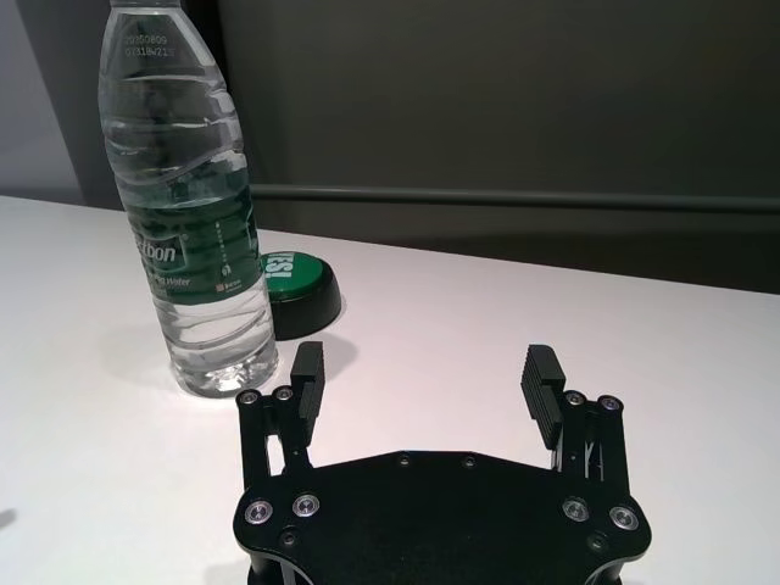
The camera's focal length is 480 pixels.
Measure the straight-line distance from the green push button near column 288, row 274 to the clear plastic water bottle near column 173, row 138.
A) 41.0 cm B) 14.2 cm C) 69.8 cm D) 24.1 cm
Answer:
B
